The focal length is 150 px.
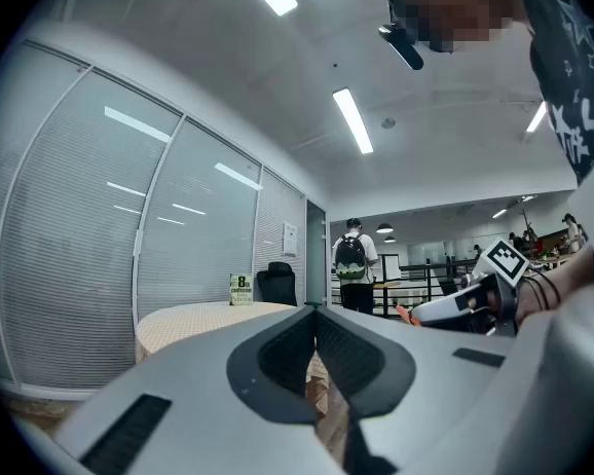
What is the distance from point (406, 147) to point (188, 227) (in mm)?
3678

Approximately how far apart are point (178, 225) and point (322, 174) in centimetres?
322.3

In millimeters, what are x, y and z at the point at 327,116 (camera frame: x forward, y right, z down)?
(2097, 469, -1972)

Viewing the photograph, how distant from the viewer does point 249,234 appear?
1696 millimetres

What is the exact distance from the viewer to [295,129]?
238.1 centimetres

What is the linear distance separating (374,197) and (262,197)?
92.84 inches

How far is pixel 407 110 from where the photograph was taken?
1.617 metres

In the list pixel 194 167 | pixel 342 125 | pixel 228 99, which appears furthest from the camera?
pixel 342 125

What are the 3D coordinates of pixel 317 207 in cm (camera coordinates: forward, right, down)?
(317.5, 41.6, -63.5)

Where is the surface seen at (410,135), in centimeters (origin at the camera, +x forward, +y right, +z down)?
(207.3, 204.3, -186.3)

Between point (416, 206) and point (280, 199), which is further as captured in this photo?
point (416, 206)

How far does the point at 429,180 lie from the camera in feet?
7.726

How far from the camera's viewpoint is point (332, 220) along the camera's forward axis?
3.484 m

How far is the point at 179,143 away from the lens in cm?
106.6

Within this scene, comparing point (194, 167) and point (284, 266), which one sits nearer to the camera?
point (194, 167)

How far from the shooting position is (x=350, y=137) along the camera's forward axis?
235.9 cm

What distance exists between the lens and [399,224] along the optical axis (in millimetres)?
4227

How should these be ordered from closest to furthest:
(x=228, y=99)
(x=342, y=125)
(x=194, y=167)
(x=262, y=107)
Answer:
(x=194, y=167), (x=228, y=99), (x=262, y=107), (x=342, y=125)

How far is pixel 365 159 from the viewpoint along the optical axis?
289.4 centimetres

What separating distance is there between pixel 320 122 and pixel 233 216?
2.117 m

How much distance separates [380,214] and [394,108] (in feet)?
6.413

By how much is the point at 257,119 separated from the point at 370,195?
256.9cm
